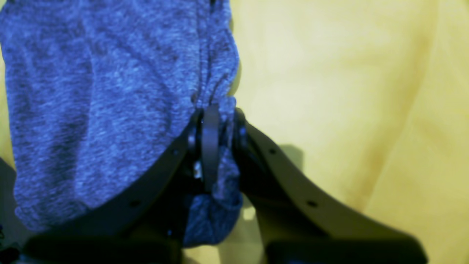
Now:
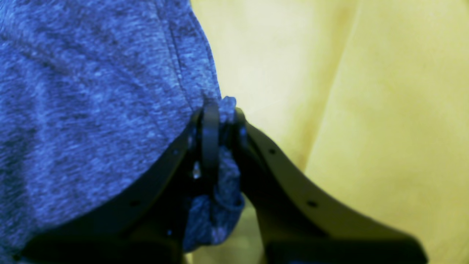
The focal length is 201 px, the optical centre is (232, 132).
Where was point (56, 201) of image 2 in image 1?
hidden
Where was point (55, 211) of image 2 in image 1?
hidden
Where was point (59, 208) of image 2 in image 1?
hidden
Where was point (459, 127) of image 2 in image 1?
out of view
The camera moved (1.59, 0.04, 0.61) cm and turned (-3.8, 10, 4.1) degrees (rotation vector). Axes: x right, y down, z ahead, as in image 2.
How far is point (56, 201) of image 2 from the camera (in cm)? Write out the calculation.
In image 1: hidden, so can't triangulate
Estimated depth ≈ 11.8 cm
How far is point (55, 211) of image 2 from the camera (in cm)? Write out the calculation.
In image 1: hidden, so can't triangulate
Estimated depth ≈ 11.9 cm
